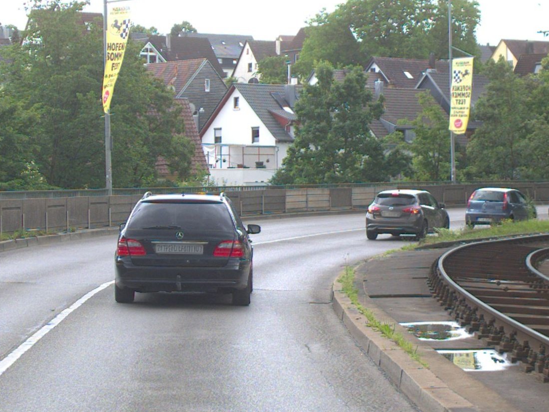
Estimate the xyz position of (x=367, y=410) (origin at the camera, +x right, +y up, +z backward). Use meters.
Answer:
(0.67, -1.45, -12.22)

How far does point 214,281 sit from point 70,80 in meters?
40.8

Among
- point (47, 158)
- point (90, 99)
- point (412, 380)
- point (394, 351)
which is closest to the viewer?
point (412, 380)

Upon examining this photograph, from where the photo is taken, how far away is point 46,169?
56285 mm

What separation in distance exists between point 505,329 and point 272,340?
2.58 metres

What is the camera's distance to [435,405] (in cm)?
1187

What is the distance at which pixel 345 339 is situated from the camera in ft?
58.8

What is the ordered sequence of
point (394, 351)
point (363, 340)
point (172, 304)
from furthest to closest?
1. point (172, 304)
2. point (363, 340)
3. point (394, 351)

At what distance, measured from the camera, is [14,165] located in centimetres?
5746

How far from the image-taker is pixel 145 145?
212 ft

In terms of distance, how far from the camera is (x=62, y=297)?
23.9 meters

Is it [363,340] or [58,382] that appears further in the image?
[363,340]

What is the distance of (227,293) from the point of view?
841 inches

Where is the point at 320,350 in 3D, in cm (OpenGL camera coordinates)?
(45, -140, -1667)

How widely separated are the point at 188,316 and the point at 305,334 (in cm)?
237

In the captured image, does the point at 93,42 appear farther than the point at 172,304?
Yes

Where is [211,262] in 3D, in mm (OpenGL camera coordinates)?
(-786, -692, -21200)

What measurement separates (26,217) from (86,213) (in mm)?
5705

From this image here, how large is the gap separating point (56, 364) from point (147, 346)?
6.43 feet

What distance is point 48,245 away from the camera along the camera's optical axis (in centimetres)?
4019

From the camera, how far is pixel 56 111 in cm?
5838

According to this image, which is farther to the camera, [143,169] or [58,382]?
[143,169]

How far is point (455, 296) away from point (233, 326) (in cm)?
369
